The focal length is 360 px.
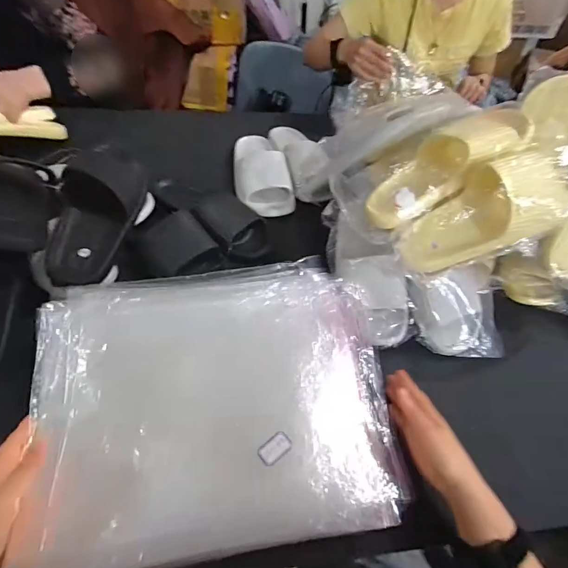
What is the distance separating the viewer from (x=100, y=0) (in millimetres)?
1201

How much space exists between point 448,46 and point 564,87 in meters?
0.615

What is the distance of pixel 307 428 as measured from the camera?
16.54 inches

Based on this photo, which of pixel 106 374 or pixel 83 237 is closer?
pixel 106 374

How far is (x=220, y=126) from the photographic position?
5.035 ft

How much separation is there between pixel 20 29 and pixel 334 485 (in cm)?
128.9

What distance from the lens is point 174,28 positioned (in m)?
1.334

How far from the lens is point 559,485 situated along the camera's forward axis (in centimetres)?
74.2

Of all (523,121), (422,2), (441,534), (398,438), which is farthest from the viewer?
(422,2)

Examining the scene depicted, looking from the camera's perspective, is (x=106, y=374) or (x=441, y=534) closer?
(x=441, y=534)

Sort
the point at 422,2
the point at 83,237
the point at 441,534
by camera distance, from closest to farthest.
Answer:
the point at 441,534
the point at 83,237
the point at 422,2

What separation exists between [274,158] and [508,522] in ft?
2.321

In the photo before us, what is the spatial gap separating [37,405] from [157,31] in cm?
132.9

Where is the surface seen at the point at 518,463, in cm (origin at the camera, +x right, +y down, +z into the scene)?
(57.9, 44.4, 81.1)

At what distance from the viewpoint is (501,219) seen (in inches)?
17.34

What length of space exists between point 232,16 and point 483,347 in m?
2.425

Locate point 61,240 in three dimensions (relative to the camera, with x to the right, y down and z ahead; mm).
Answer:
(-332, -61, 577)

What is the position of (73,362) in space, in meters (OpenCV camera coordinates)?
(-0.257, 0.100, 0.460)

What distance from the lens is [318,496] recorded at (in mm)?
375

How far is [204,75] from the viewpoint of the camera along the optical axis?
6.878 feet

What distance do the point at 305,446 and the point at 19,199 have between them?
1.830ft

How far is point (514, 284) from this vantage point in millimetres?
609

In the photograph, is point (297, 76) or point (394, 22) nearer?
point (394, 22)
